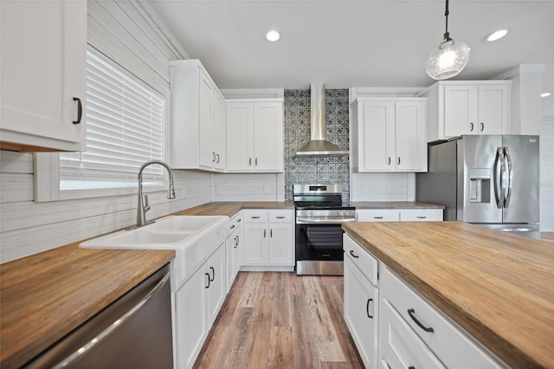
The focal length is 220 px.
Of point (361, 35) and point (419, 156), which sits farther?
point (419, 156)

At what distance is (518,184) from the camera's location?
8.36ft

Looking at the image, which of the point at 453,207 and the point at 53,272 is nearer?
the point at 53,272

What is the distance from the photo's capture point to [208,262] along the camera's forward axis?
154cm

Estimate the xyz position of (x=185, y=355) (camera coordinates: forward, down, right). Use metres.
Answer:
(1.20, 0.92, -0.49)

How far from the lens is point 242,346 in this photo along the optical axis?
5.41ft

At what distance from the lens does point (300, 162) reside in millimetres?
3559

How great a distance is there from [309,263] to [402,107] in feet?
8.27

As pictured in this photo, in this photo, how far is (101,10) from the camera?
136cm

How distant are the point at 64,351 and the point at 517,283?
4.16 ft

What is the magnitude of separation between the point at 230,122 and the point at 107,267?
8.80ft

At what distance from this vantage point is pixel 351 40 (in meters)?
2.32

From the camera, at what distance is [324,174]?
11.6 ft

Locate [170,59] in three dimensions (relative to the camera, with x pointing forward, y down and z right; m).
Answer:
(2.22, -1.24, -1.06)

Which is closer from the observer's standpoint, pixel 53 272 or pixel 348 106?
pixel 53 272

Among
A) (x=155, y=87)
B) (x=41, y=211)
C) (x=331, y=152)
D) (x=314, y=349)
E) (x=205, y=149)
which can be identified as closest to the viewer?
(x=41, y=211)

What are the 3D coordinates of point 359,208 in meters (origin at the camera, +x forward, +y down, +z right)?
(2.86, 0.30, 1.06)

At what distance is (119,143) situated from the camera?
5.07 ft

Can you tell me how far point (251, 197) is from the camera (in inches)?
142

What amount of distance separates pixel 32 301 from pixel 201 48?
8.55 ft

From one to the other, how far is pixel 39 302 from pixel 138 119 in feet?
4.87

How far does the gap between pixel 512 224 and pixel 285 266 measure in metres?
2.68

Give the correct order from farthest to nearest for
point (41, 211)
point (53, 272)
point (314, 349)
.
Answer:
point (314, 349), point (41, 211), point (53, 272)
